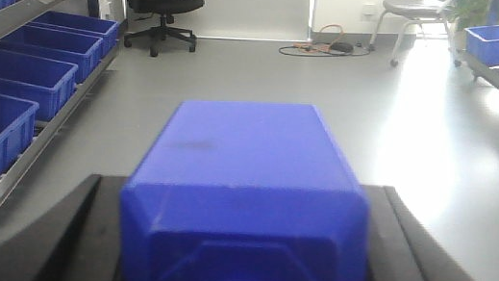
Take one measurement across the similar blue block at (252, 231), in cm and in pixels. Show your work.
Real span ≈ 4.1 cm
Edge pixels: (121, 231), (366, 231)
Span in pixels = 366 − 121 = 245 px
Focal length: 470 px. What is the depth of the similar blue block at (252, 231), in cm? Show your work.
Distance = focal length × real span / span in pixels = 470 × 4.1 / 245 = 7.9 cm
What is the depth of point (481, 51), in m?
2.97
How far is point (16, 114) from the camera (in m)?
1.79
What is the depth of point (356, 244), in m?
0.08
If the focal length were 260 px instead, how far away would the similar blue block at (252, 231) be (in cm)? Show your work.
Distance = focal length × real span / span in pixels = 260 × 4.1 / 245 = 4.4 cm
